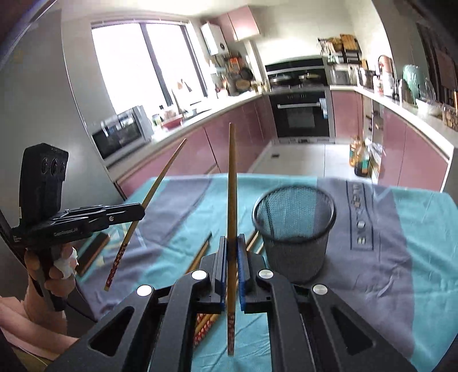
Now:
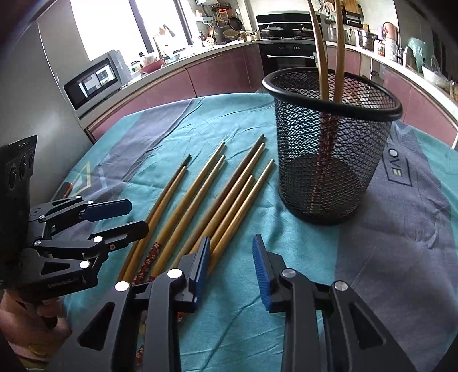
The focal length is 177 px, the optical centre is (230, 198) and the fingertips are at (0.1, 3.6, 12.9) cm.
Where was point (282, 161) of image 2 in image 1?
[268, 246]
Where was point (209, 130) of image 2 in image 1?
[224, 211]
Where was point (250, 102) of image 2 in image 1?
[255, 184]
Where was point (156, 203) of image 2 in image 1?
[188, 267]
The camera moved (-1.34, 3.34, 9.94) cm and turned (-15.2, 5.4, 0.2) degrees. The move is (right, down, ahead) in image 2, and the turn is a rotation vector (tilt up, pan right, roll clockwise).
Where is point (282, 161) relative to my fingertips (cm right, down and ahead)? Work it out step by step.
Match in image 1: (268, 246)
Lens distortion: too large to triangulate
Depth by eye ≈ 11.8 cm
Right of the camera ≈ 3.7 cm
Down from the camera ≈ -2.6 cm
Offset = (right, down, depth) − fingertips = (3.7, -2.6, 11.8) − (0.1, 3.6, 12.9) = (3.6, -6.2, -1.1) cm
Between the fingers? no
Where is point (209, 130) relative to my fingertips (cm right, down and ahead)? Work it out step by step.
Match in image 1: (224, 211)
Lens distortion: too large to triangulate
Depth by eye ≈ 24.6 cm
Right of the camera ≈ -3.1 cm
Down from the camera ≈ -10.0 cm
Offset = (right, down, depth) − fingertips = (-3.1, -10.0, 24.6) − (0.1, 3.6, 12.9) = (-3.2, -13.6, 11.7) cm
Between the fingers? no
